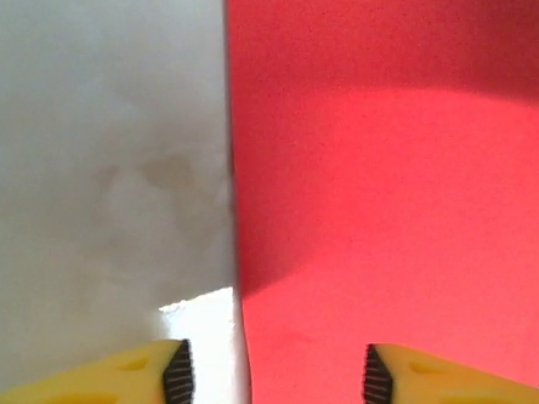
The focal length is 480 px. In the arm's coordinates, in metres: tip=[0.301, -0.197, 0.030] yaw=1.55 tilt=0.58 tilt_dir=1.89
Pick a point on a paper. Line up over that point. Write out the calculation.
Paper: pixel (404, 138)
Where the gripper would land: (237, 323)
Error right in the image ≈ 0.046 m
Error up in the image ≈ 0.039 m
Image right, in the arm's axes = (cos(yaw), sin(yaw)) = (cos(1.55), sin(1.55)) = (0.021, 1.000)
Image up, in the arm's axes = (-sin(yaw), cos(yaw)) = (-1.000, 0.021)
Move = error right × image right + error up × image up = 0.046 × (0.021, 1.000) + 0.039 × (-1.000, 0.021) = (-0.038, 0.047) m
Target = tip + move = (0.301, -0.197) + (-0.038, 0.047) = (0.263, -0.150) m
Length of the move = √((-0.038)² + 0.047²) = 0.060 m
Already lined up (within 0.02 m)? 0.060 ≥ 0.02, so no
